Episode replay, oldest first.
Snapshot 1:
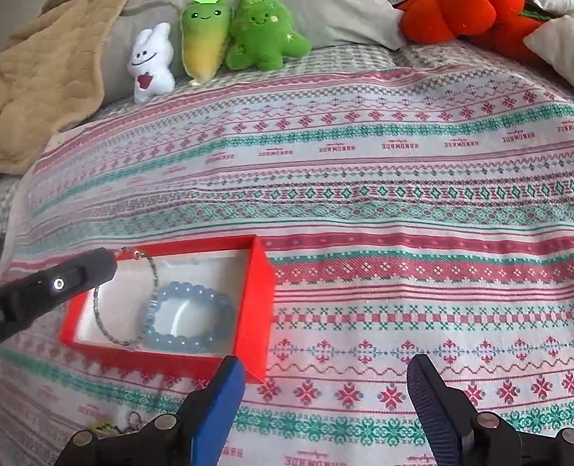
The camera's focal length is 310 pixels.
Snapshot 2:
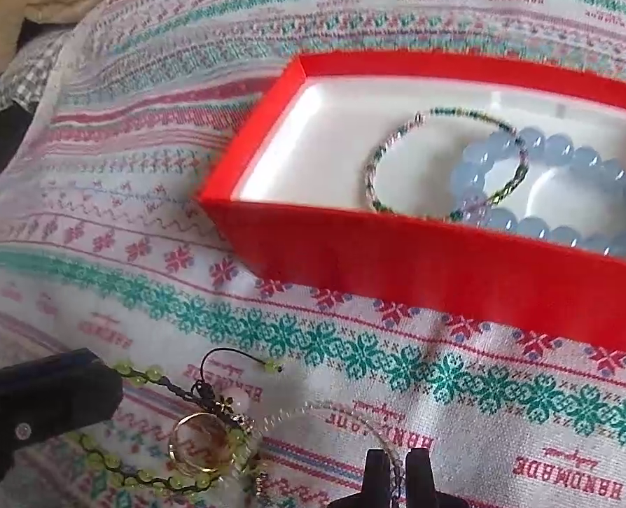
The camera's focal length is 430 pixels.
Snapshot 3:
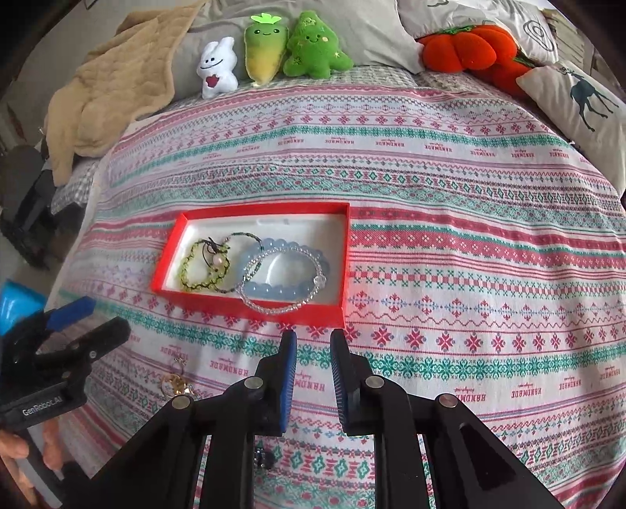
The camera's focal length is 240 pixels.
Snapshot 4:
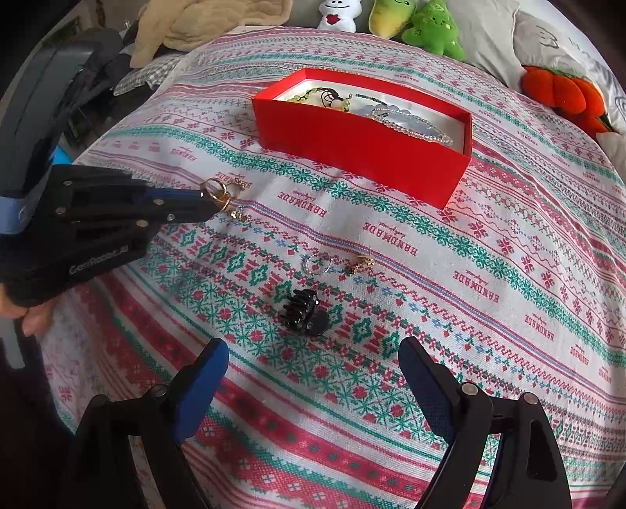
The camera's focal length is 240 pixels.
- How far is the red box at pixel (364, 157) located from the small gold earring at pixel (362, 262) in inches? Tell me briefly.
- They're about 3.4 in apart.
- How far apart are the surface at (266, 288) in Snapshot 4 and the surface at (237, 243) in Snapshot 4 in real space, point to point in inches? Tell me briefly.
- roughly 1.6 in
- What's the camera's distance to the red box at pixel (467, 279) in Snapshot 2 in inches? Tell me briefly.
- About 5.2 in from the camera.
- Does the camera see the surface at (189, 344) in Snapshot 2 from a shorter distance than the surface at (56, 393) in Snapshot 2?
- No.
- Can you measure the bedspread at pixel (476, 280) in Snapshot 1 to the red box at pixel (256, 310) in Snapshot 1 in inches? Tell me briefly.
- I get 6.7 in.
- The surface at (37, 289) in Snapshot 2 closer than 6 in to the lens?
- No.
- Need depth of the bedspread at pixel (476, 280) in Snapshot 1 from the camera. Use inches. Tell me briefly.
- Approximately 8.2 in.
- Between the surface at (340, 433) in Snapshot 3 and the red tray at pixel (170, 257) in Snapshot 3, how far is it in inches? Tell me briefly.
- Roughly 9.1 in.
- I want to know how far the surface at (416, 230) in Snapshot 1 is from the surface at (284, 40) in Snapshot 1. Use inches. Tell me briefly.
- The distance is about 19.3 in.
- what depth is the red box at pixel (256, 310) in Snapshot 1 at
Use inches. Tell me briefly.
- 8.1 in or so.
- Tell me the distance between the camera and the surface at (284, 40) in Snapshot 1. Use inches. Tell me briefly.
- The depth is 20.7 in.
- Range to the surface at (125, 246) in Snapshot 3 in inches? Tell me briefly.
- It's 11.3 in away.
